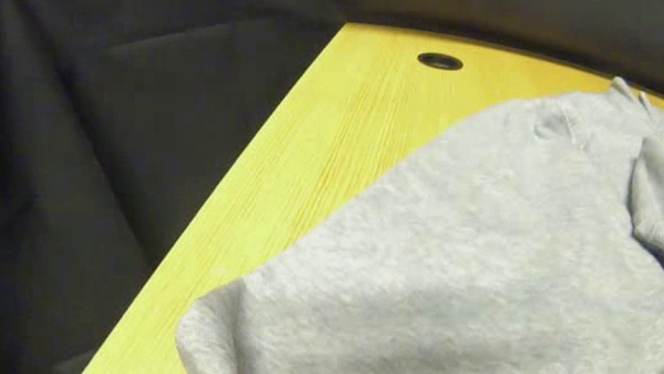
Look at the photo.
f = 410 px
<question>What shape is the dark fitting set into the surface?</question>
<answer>It is round, appearing as an oval from this angle.</answer>
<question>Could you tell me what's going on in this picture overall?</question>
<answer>A piece of grey fabric, which looks like a garment, is spread over a light wooden tabletop. The tabletop has a dark round fitting near its far edge, and the surroundings are covered in black material.</answer>
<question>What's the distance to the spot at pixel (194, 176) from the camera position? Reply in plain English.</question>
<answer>0.693 m, roughly.</answer>
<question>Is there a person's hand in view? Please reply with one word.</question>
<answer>No</answer>
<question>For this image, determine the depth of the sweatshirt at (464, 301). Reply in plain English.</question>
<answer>Its depth is about 0.195 m.</answer>
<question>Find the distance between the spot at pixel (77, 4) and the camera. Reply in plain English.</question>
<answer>Maybe 0.449 m.</answer>
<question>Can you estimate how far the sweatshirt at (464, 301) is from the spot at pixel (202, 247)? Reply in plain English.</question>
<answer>roughly 0.161 m</answer>
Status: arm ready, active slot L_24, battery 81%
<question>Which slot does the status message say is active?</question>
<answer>The active slot is L_24.</answer>
